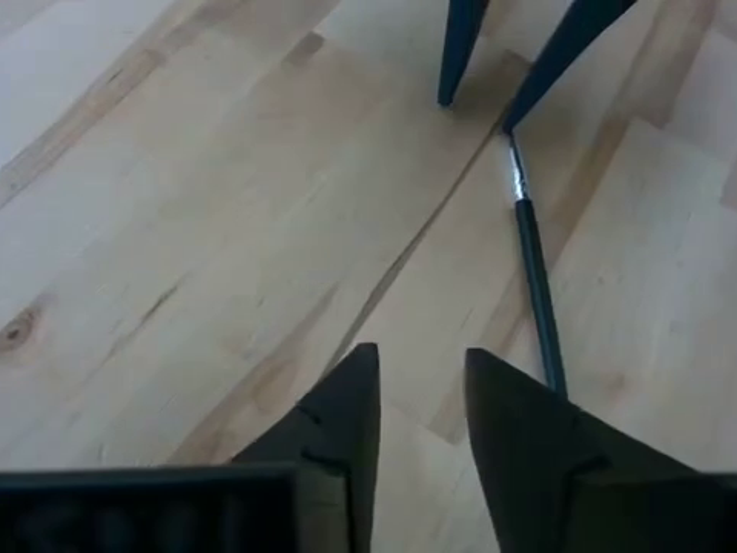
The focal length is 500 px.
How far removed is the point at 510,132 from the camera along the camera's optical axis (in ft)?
0.624

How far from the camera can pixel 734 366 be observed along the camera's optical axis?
0.515 feet

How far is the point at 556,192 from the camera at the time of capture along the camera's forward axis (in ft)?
0.594

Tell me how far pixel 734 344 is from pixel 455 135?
120 mm

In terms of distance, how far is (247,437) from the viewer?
0.137 meters

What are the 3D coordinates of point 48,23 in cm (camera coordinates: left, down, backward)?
(12.2, -9.6, -19.3)

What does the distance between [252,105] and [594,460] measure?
167 mm

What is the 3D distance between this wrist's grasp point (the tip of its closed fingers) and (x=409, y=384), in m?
0.039

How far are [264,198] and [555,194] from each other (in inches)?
4.10

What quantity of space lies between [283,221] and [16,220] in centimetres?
8.2

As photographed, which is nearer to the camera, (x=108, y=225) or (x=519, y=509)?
(x=519, y=509)

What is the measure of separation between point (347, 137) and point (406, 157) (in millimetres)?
23

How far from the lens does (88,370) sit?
0.461 feet

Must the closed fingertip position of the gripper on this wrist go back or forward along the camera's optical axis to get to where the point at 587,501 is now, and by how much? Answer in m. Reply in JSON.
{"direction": "back", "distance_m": 0.053}

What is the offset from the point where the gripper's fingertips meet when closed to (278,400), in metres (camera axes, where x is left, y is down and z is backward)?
(0.039, 0.015, -0.032)

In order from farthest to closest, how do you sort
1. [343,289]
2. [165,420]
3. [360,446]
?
[343,289] → [165,420] → [360,446]

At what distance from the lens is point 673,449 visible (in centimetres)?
14.4

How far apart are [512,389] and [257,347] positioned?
8.6 cm

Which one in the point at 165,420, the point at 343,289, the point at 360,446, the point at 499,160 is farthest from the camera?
the point at 499,160

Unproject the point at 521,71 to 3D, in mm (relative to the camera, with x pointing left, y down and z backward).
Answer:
(-64, -85, -204)

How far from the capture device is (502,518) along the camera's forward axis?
8.2 cm

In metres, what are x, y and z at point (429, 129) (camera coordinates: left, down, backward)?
(-0.023, -0.055, -0.187)

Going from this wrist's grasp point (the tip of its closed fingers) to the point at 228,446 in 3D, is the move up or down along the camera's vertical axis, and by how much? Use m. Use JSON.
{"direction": "down", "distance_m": 0.026}

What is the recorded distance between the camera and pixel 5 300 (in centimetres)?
14.7

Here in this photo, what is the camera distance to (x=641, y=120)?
0.200 m

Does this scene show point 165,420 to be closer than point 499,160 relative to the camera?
Yes
